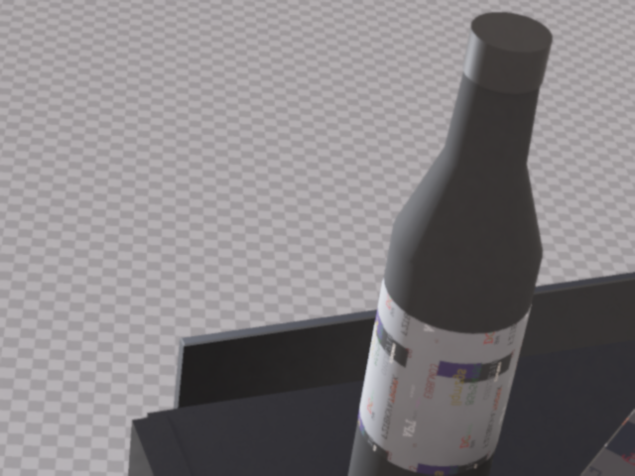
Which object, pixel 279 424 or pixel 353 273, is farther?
pixel 353 273

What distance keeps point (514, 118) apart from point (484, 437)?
0.148 metres

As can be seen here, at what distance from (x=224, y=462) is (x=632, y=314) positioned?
49.9 centimetres

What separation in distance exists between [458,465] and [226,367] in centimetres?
37.7

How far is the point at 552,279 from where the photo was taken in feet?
10.128

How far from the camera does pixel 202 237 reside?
3.062m

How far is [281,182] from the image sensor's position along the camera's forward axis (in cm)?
324.3

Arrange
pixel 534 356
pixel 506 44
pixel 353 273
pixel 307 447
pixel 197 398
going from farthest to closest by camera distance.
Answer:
pixel 353 273, pixel 197 398, pixel 534 356, pixel 307 447, pixel 506 44

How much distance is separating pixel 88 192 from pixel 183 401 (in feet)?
7.007

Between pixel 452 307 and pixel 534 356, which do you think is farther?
pixel 534 356

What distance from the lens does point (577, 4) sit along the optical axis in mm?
4049

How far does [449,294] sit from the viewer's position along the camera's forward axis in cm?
62.4

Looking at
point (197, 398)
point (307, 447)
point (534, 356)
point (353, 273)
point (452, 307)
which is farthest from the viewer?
point (353, 273)

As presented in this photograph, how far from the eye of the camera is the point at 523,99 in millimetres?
593

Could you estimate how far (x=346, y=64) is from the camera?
3.662 meters

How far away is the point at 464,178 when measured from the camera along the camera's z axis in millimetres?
611

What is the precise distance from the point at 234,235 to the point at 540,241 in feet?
8.047

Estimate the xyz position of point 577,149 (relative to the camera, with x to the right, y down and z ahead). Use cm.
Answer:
(55.3, -18.9, 348.5)

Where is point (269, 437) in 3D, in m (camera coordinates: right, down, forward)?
(-0.022, 0.090, 0.742)

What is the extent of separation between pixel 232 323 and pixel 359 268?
11.93 inches

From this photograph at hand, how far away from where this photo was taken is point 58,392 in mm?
2665

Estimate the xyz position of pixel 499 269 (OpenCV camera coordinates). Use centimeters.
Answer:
(6.9, 1.2, 62.0)
